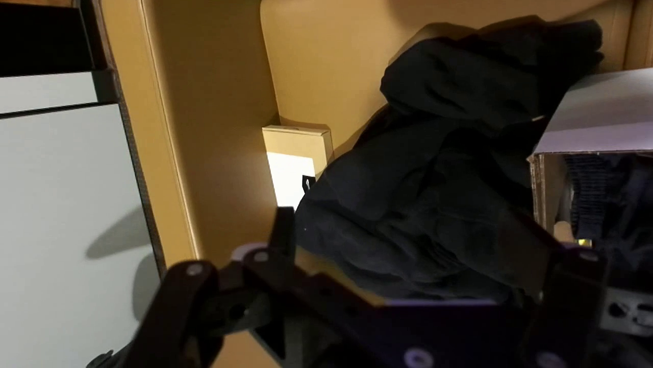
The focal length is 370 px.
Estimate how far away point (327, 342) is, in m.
0.086
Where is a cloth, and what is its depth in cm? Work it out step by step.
Position in the image: (404, 207)
Opposite edges: (389, 297), (485, 34)
Apparent span = sqrt((485 - 389)^2 + (297 - 34)^2) = 280 px
True span ≈ 40.7 cm
Depth = focal length * true span / apparent span = 370 * 40.7 / 280 = 53.8 cm
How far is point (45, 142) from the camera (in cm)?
150.8
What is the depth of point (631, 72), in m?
0.458
